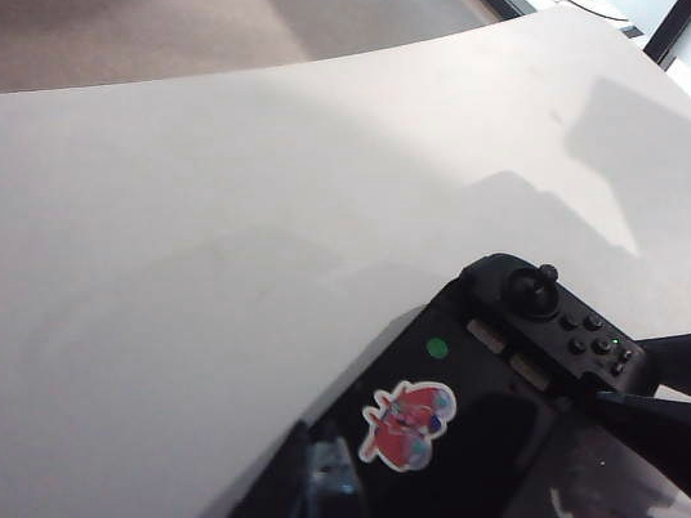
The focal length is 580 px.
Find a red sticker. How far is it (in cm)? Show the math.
Location: (411, 415)
Edge pixels: (403, 471), (411, 383)
Span in the image = √((411 - 403)² + (471 - 383)²) = 88 px
Actual span ≈ 3.7 cm
Depth = focal length · actual span / span in the image = 580 · 3.7 / 88 = 24.4 cm
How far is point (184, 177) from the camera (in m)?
0.339
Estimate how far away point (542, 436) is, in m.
0.272
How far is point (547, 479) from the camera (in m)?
0.277
